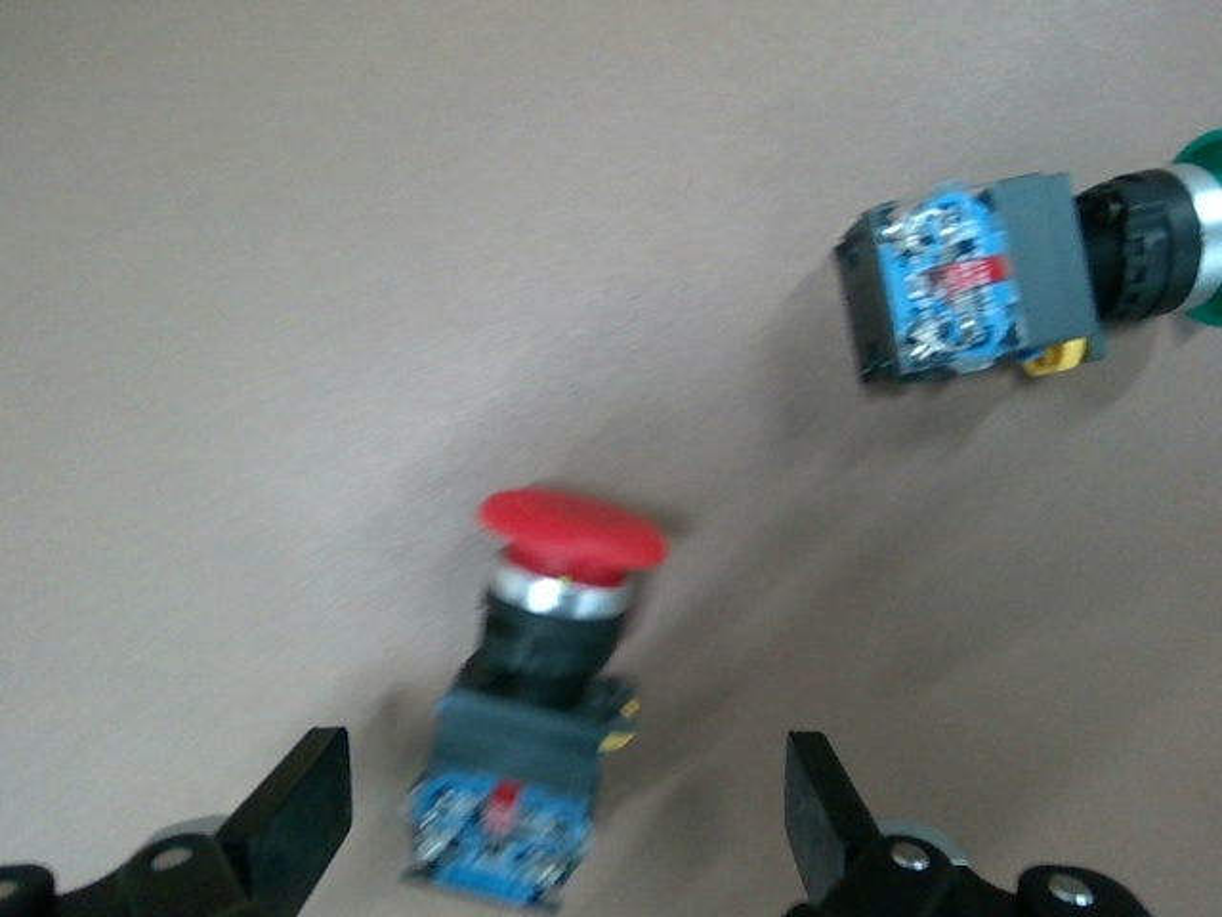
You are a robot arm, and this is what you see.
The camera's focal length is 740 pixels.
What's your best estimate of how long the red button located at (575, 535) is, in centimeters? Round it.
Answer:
I'd put the red button located at (575, 535) at 4 cm.
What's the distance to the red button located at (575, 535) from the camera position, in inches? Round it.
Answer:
6 in from the camera.
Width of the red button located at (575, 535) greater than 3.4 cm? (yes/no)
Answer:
no
